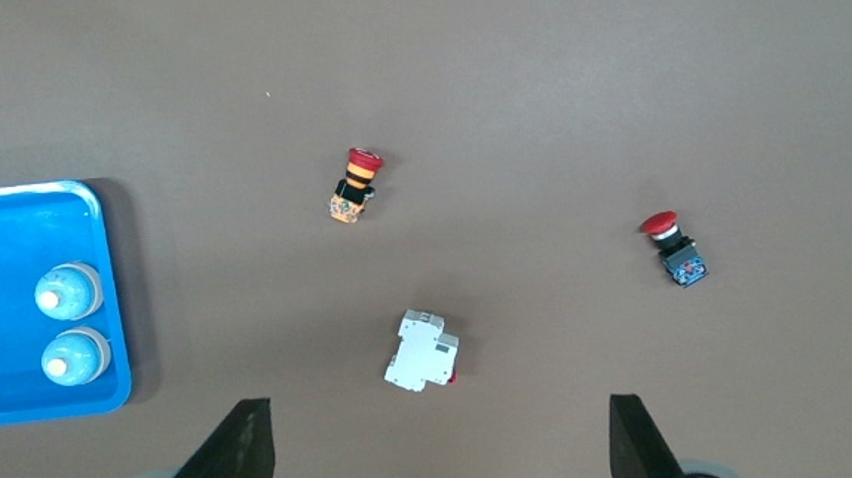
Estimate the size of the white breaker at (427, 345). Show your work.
Actual size: about 8.4 cm
Opposite edges: (413, 390), (437, 315)
Size in pixels = sqrt((437 - 413)^2 + (390 - 315)^2) = 79 px
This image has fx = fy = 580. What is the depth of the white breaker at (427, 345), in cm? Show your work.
Distance from the camera = focal length * actual size / size in pixels = 580 * 8.4 / 79 = 61.7 cm
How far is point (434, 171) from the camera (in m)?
0.636
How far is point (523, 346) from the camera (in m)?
0.653
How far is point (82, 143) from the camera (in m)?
0.640
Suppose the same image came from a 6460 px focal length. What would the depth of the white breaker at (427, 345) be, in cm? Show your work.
Distance from the camera = focal length * actual size / size in pixels = 6460 * 8.4 / 79 = 686.9 cm
